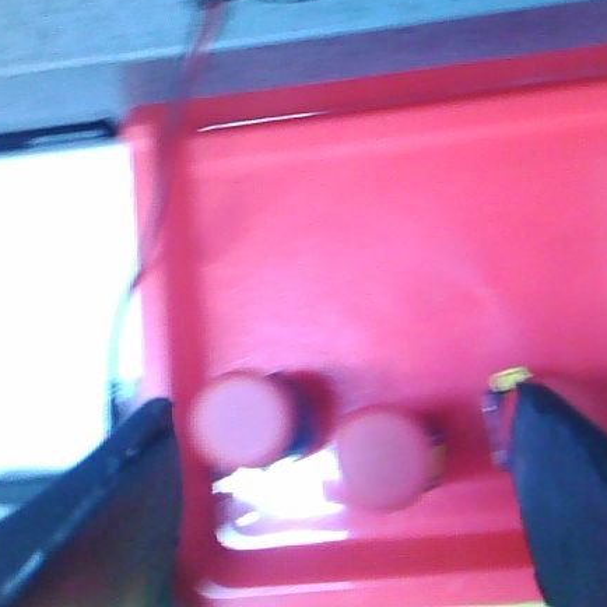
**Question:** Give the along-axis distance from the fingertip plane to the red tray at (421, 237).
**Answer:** 23 cm

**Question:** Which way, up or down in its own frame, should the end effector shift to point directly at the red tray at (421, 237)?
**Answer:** down

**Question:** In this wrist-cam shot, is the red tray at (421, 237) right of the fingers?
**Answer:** yes

